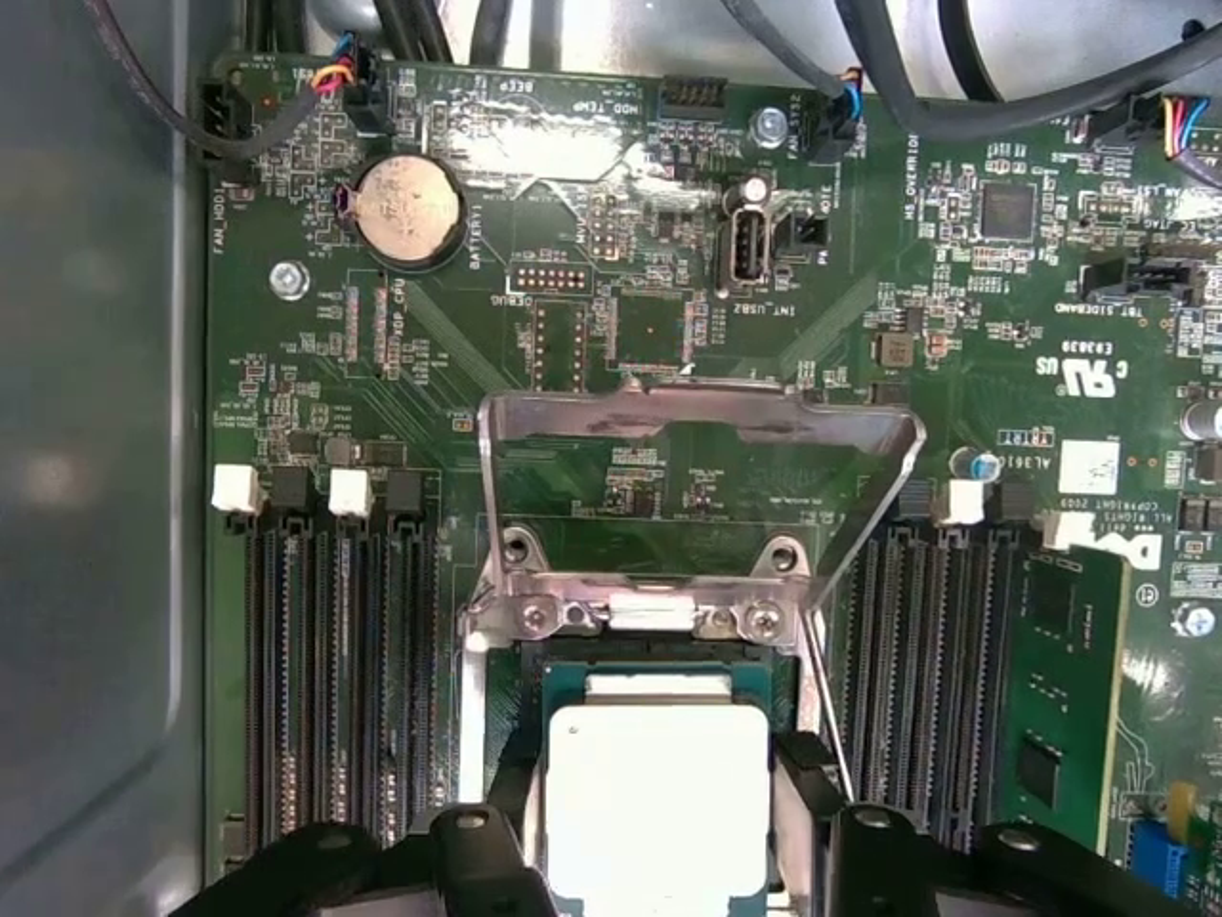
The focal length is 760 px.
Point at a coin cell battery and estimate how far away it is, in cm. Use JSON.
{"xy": [403, 209], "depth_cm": 14.5}
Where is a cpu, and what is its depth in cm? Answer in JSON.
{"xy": [655, 772], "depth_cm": 14.5}
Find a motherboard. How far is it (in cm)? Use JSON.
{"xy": [631, 285], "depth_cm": 15.5}
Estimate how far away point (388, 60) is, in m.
0.149
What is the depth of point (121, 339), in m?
0.127
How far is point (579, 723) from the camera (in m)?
0.145
